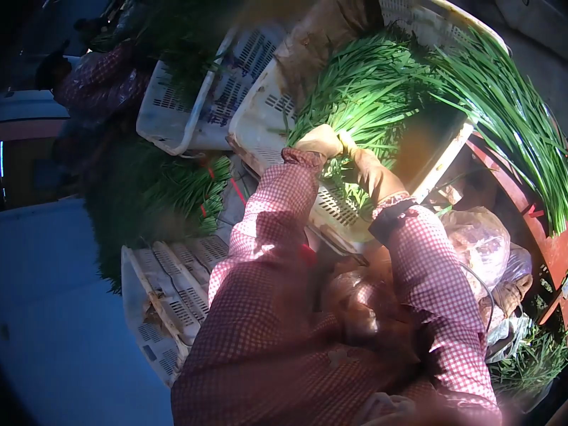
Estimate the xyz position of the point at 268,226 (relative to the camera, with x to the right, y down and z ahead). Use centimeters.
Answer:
(-2.3, 1.9, 31.6)

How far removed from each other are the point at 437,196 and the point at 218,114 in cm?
74.9

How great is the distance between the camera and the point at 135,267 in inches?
22.75

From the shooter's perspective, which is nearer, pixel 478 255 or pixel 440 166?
pixel 478 255

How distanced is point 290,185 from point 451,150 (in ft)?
1.025

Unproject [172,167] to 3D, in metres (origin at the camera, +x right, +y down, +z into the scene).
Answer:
(-0.484, -0.195, 0.844)

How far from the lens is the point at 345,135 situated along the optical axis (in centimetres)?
40.3

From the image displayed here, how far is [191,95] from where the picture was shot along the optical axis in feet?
1.854

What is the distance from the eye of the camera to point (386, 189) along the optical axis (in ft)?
1.090

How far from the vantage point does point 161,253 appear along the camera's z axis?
0.716m

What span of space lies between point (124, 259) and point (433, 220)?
894 millimetres

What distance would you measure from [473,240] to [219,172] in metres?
0.944

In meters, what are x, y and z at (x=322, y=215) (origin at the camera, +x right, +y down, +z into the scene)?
(0.081, 0.004, 0.460)

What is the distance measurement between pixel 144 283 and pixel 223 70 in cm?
72.3

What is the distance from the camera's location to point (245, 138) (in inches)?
21.89

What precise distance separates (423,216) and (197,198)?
825 mm

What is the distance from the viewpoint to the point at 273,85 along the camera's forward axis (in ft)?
1.679

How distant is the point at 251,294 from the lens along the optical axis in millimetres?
236

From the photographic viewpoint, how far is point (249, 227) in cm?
32.6
